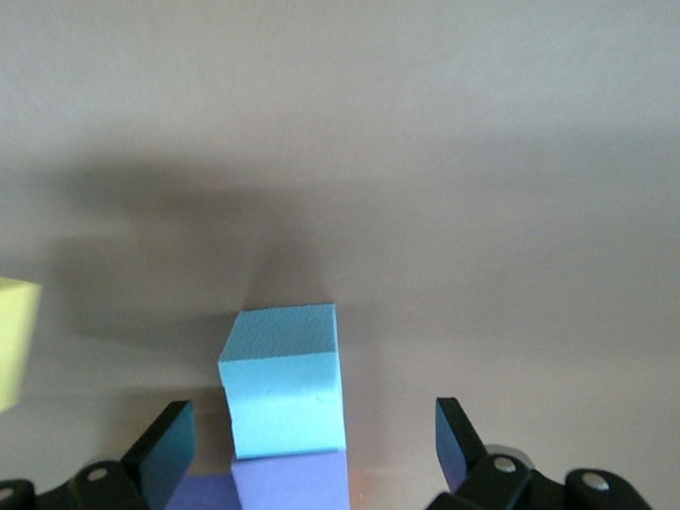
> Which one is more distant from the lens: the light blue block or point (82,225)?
Point (82,225).
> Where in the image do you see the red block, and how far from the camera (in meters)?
Red block not found.
